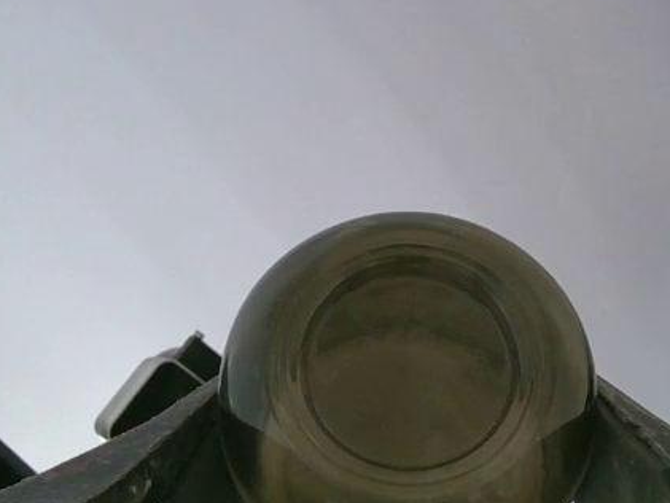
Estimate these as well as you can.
The vector from the surface at x=666, y=8 to the surface at x=301, y=69 has a length of 0.342 m.
The vector from the surface at x=495, y=487 to the surface at x=77, y=378 has a length of 0.814 m.
The vector from the surface at x=527, y=0 to the surface at x=631, y=339 has a length of 0.350 m.
The camera sees the surface at x=619, y=378 at a depth of 0.691 m.
The camera's distance to the surface at x=527, y=0 comes out to 0.617 m.
The surface at x=495, y=487 has a depth from the camera of 0.101 m.
Judging by eye, the surface at x=631, y=339 is 0.677 m from the camera.
